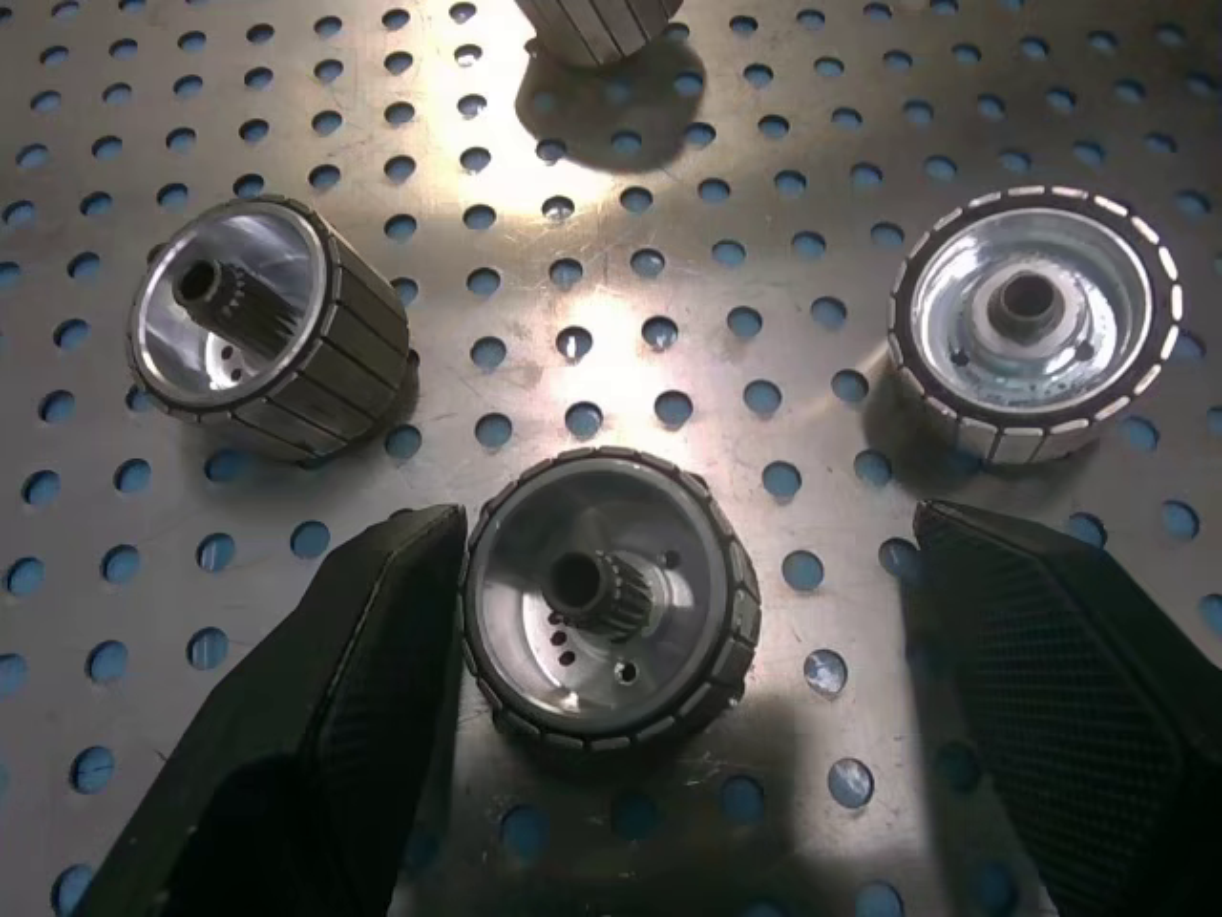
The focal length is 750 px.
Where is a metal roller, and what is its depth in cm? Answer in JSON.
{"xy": [264, 335], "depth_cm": 10.9}
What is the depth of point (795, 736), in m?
0.101
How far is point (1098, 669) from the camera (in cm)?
6.6
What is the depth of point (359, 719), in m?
0.067
